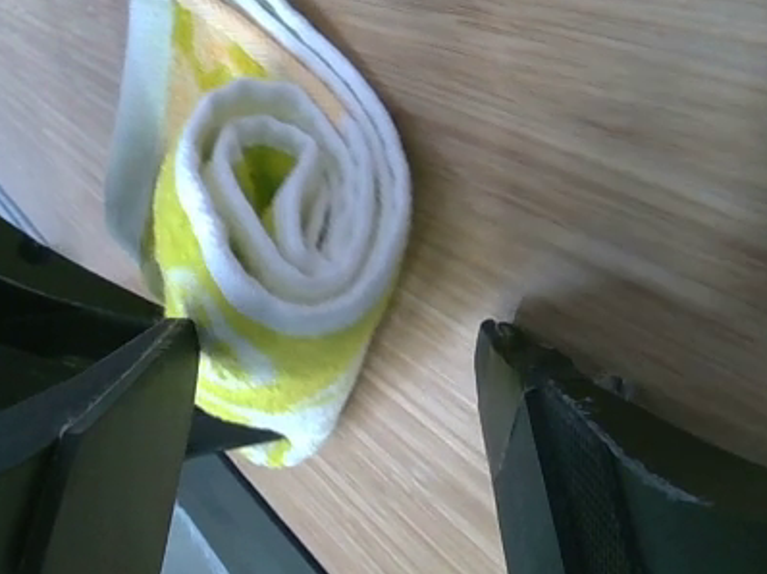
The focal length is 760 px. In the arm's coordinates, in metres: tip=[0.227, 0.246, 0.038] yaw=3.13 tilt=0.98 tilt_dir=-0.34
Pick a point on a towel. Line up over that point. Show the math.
Towel: pixel (257, 178)
Where the gripper would land: (345, 335)
Gap right in the picture ≈ -0.025 m
Gap up in the picture ≈ 0.026 m
Picture right, in the arm's axes = (cos(yaw), sin(yaw)) = (cos(3.13), sin(3.13)) = (-1.000, 0.012)
Picture up, in the arm's axes = (-sin(yaw), cos(yaw)) = (-0.012, -1.000)
Move = gap right × picture right + gap up × picture up = -0.025 × (-1.000, 0.012) + 0.026 × (-0.012, -1.000) = (0.025, -0.026) m
Goal = tip + move = (0.227, 0.246) + (0.025, -0.026) = (0.252, 0.220) m
Distance to move = √(0.025² + (-0.026)²) = 0.036 m
Lined up before the move (within 0.02 m)? 0.036 ≥ 0.02, so no
